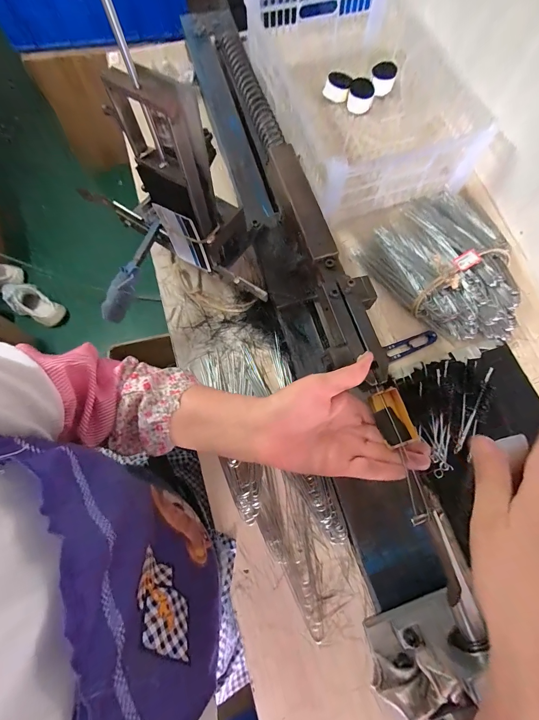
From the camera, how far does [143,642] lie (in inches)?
7.94

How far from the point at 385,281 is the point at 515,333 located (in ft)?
0.709

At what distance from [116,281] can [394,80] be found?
0.625 meters

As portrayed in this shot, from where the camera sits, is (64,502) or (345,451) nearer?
(64,502)

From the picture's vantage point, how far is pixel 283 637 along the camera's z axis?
1.171ft

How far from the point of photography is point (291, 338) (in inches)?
17.56

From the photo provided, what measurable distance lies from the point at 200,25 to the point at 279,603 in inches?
38.15

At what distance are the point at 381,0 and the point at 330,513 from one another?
85.5 cm

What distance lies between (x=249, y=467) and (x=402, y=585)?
0.709 feet

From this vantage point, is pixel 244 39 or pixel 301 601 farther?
pixel 244 39

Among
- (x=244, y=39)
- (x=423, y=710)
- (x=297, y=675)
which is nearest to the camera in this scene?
(x=423, y=710)

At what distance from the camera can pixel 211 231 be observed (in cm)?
38.1

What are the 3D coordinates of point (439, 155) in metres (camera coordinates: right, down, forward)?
(0.263, -0.310, 0.479)

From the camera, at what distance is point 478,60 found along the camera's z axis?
1.689 feet

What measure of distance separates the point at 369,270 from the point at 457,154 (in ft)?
0.708

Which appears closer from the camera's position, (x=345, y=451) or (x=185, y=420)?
(x=345, y=451)

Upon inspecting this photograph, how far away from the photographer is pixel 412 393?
15.91 inches

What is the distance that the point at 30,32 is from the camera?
1.107 metres

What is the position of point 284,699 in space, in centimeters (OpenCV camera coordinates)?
(1.9, 38.4, 33.9)

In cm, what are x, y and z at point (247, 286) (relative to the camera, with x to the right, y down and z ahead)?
(-2.7, -9.5, 42.4)

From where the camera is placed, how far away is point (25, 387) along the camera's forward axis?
25.9 centimetres

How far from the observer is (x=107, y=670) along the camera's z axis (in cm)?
17.0

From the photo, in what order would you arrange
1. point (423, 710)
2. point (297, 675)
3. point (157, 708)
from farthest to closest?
point (297, 675), point (423, 710), point (157, 708)
